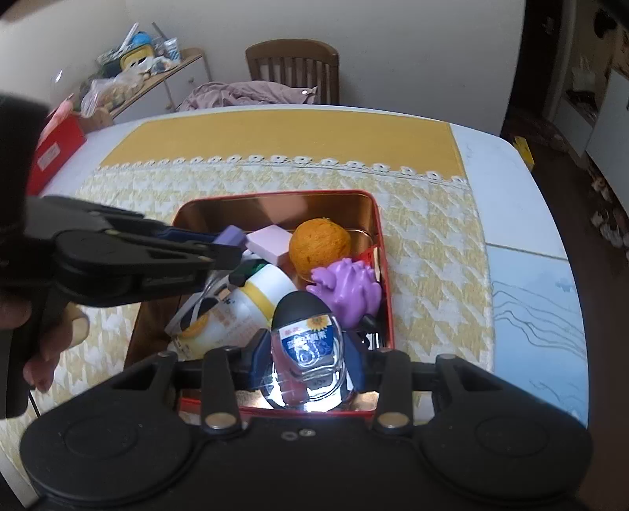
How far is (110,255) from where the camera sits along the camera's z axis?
102mm

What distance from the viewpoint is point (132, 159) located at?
0.47m

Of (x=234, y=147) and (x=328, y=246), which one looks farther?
(x=234, y=147)

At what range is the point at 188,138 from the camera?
47.1 cm

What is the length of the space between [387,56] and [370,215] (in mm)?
1001

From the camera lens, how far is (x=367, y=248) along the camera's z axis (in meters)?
0.27

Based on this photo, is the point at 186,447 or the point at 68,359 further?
the point at 68,359

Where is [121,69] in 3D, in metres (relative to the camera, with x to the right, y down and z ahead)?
(-0.682, -0.729, 0.721)

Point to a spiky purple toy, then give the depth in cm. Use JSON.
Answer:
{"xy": [348, 291], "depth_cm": 18.8}

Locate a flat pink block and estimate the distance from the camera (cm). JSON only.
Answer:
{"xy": [269, 242], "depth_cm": 26.1}

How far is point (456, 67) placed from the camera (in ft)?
2.66

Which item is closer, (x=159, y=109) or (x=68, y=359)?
(x=68, y=359)

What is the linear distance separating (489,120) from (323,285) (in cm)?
123.4

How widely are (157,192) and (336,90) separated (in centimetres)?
74.3

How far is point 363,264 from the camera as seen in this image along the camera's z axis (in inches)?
8.04

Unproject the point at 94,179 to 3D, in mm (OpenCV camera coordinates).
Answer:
(-429, -180, 456)

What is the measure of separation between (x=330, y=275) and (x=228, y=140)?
35.7 cm

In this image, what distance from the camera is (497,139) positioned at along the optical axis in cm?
40.2

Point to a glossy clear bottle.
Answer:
(304, 337)

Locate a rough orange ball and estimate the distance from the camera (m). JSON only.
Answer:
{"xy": [319, 245], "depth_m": 0.223}

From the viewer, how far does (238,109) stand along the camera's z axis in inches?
20.11
